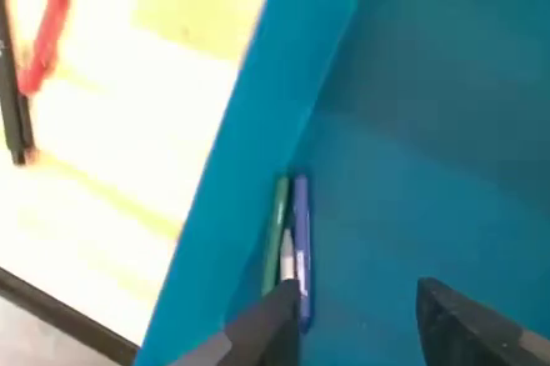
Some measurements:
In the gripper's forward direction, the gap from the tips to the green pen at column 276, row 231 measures 102 mm.
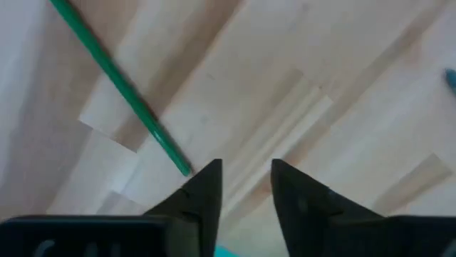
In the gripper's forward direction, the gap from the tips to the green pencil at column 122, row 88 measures 47 mm.
